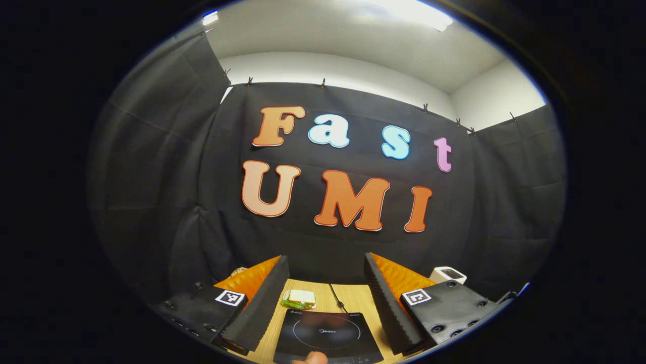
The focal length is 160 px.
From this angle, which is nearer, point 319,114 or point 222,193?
point 222,193

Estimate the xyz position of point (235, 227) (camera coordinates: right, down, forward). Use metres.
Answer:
(-0.478, 0.274, 0.774)

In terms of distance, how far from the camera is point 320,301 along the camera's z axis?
53.1cm

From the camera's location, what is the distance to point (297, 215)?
2.545 ft

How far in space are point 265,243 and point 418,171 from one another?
38.96 inches

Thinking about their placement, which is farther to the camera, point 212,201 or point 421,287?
point 212,201

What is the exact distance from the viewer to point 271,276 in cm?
10.1

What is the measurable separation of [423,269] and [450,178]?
72.2 centimetres

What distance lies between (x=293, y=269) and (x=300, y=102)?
3.745 feet

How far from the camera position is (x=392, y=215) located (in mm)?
786

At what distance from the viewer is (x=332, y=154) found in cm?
83.5

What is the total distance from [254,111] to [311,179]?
0.63m

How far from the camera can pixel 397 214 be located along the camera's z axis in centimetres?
78.7

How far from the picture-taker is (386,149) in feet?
2.85

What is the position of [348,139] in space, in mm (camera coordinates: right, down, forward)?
(148, -284, 868)

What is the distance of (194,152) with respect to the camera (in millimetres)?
643

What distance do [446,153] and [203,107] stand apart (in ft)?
5.32

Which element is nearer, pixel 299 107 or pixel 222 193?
pixel 222 193

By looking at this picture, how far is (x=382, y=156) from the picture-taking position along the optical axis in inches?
33.60

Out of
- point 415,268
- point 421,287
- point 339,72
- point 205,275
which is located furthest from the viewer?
point 339,72

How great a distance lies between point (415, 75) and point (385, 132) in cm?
261.6

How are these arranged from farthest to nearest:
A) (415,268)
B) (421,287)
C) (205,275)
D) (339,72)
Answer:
1. (339,72)
2. (415,268)
3. (205,275)
4. (421,287)

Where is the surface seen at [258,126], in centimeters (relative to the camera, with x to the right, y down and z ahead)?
(-37.6, -38.6, 84.7)
